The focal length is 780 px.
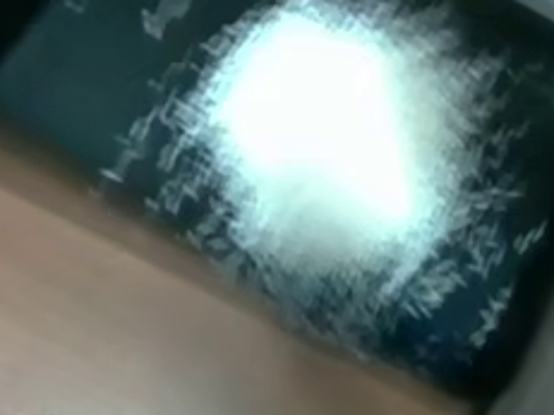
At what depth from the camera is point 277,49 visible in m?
0.372

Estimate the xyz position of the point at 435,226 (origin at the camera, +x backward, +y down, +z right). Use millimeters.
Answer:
(-356, 9, 74)

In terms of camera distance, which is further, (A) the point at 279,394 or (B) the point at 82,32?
(B) the point at 82,32

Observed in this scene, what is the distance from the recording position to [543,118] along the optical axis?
371 millimetres

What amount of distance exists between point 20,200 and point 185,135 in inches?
2.83

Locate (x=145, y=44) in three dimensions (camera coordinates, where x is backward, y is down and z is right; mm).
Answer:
(-369, -74, -57)

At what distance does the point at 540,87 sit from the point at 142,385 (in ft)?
0.755

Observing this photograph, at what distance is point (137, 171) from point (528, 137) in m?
0.182

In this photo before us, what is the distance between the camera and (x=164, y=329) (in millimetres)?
342

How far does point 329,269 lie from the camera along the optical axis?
0.350 m

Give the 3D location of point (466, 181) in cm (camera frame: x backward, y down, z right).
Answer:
(-36.1, -1.2, 9.0)

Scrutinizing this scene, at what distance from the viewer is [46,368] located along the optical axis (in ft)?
1.109

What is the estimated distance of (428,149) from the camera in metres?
0.364

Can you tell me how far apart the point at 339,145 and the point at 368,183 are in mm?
22

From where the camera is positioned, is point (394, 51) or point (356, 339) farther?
point (394, 51)

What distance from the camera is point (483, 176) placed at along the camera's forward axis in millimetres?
362

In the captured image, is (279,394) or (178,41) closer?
(279,394)

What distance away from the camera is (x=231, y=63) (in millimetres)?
369

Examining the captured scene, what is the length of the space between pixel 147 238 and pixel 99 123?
0.181 feet

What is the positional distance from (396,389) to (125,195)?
0.472 feet

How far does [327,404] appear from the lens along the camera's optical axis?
33.8cm
